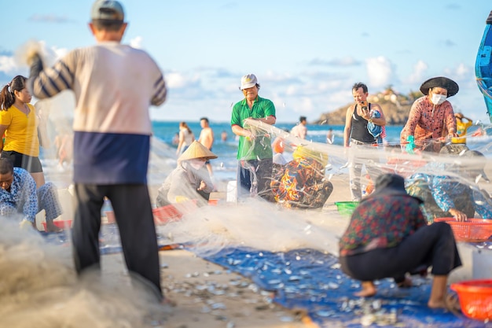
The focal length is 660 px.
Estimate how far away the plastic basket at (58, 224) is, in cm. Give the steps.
Endpoints: (42, 226), (71, 224)
True span ≈ 34.4 cm
Span in pixels = sqrt((71 - 42)^2 + (226 - 224)^2) = 29 px
Depth = focal length * true span / span in pixels = 660 * 34.4 / 29 = 782.9 cm
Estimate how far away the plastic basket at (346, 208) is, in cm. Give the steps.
Endpoints: (334, 204), (359, 203)
True span ≈ 29.5 cm
Span in pixels = sqrt((359 - 334)^2 + (204 - 203)^2) = 25 px
Depth = focal length * true span / span in pixels = 660 * 29.5 / 25 = 778.8 cm
